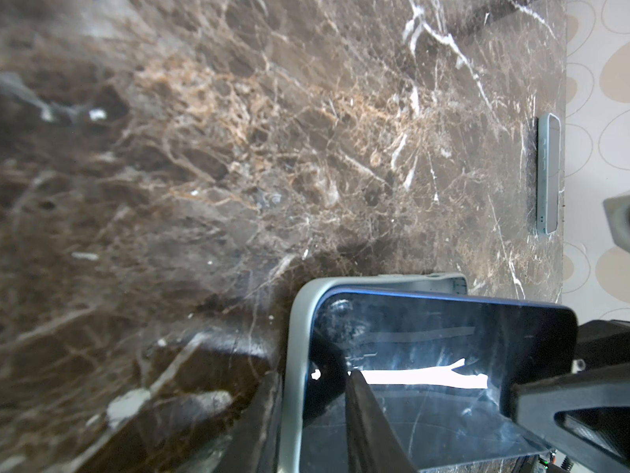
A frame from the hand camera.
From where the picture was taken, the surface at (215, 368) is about 3 inches away.
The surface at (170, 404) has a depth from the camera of 3 inches.
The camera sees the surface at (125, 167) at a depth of 3 inches.
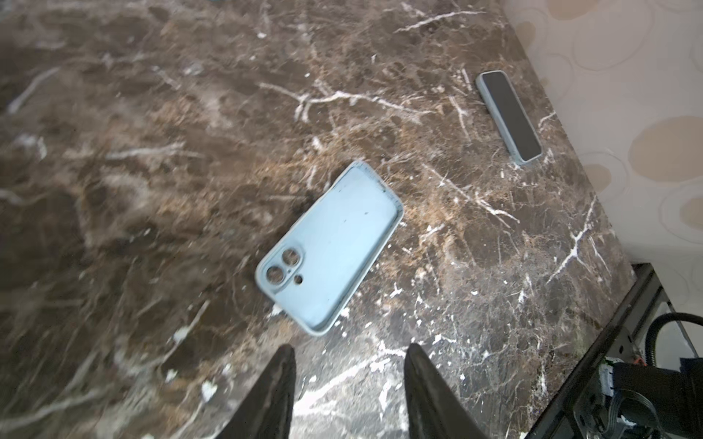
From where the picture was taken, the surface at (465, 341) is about 10 inches away.
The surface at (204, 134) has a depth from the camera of 8 inches.
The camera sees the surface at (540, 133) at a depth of 17 inches.
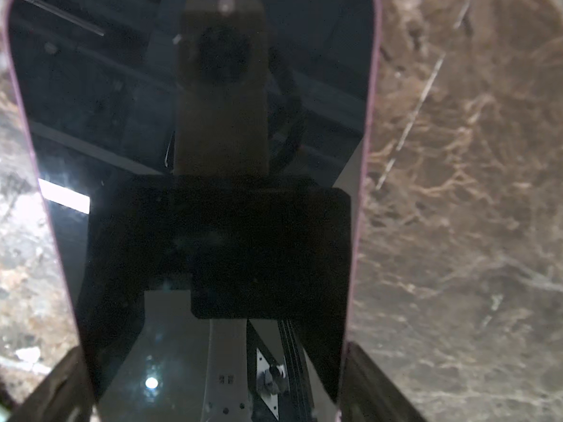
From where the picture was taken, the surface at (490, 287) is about 4 inches away.
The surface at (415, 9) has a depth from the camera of 3 inches.
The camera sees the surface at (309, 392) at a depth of 4 inches.
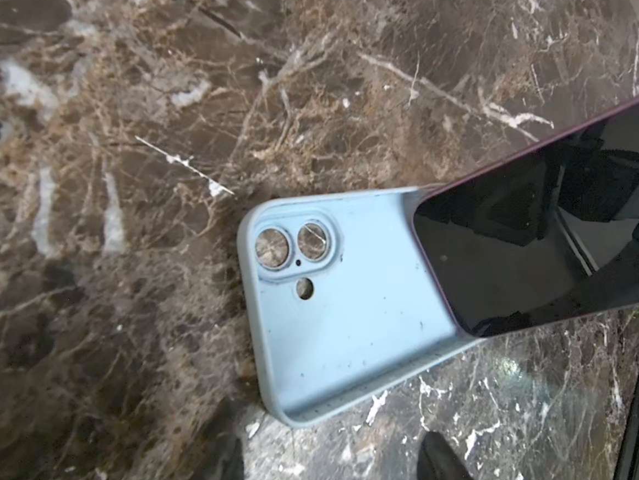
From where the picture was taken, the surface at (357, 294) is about 6 inches away.
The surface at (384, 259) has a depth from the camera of 6 inches.
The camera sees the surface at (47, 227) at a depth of 4 inches.
